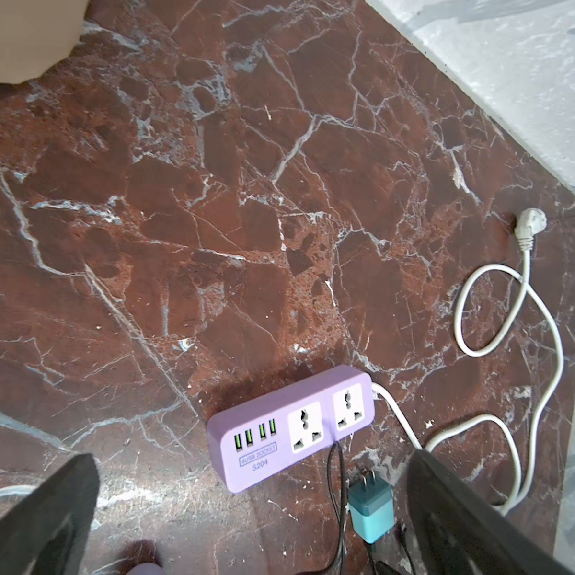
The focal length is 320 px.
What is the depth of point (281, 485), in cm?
30.5
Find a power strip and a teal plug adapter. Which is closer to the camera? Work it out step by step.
Power strip: at (265, 434), depth ≈ 26.2 cm
Teal plug adapter: at (370, 494), depth ≈ 33.3 cm
Depths: 26.2 < 33.3
Closer: power strip
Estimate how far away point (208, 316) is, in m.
0.269
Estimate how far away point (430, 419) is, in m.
0.400
